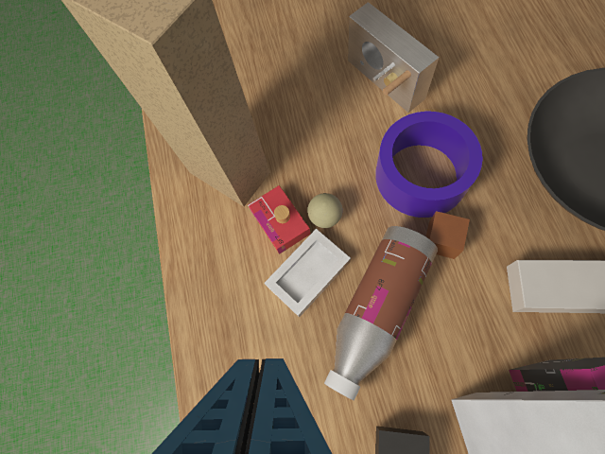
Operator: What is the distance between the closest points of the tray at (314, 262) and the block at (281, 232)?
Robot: 0.005 m
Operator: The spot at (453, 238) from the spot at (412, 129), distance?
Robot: 0.124 m
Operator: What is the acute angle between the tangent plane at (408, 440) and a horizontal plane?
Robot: 0 degrees
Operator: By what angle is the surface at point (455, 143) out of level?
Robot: 90 degrees
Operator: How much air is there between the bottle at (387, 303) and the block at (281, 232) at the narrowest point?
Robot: 0.072 m
